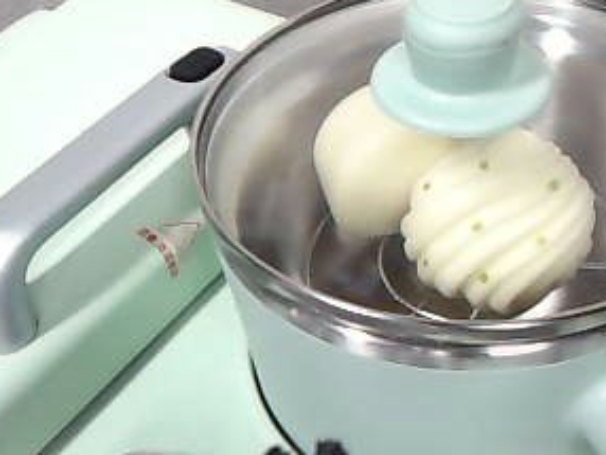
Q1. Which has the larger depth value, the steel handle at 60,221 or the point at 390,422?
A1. steel handle at 60,221

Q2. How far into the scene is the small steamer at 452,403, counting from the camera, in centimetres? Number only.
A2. 24.4

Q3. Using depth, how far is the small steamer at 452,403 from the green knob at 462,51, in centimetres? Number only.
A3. 9.0

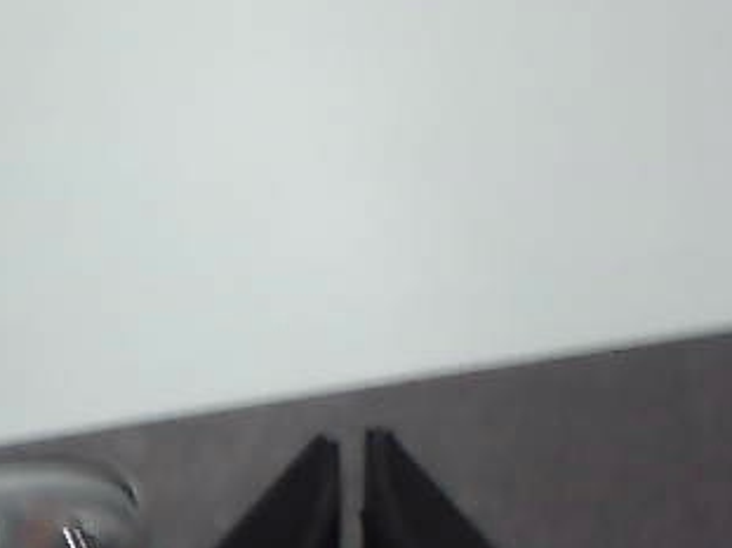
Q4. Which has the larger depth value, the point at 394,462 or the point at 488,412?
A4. point at 488,412

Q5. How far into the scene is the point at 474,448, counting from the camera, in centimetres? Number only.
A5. 67.2

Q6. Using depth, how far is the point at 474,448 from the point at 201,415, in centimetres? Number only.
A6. 25.5

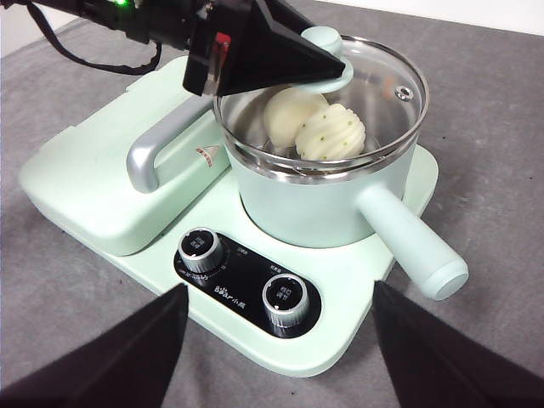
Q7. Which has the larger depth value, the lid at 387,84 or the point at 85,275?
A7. point at 85,275

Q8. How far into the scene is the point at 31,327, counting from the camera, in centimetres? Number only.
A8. 35.9

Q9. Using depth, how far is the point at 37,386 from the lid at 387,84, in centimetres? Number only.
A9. 31.2

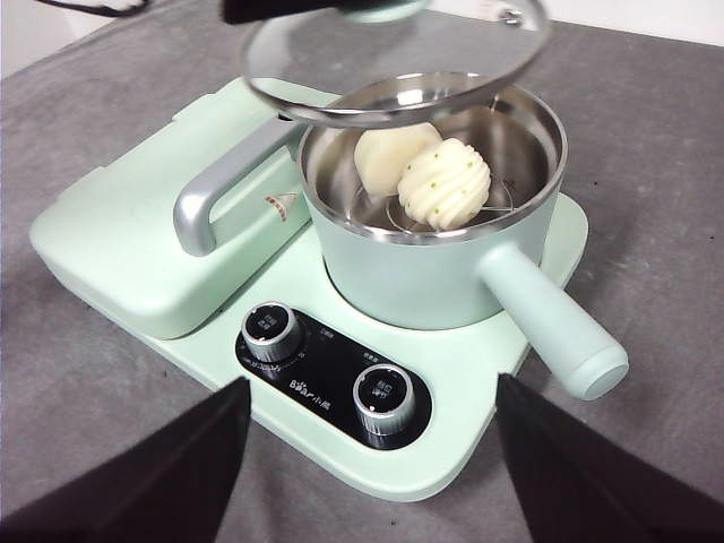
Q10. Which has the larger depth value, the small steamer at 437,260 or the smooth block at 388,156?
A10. smooth block

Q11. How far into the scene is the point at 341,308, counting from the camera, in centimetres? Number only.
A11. 33.7

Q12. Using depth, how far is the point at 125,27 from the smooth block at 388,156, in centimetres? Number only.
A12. 71.1

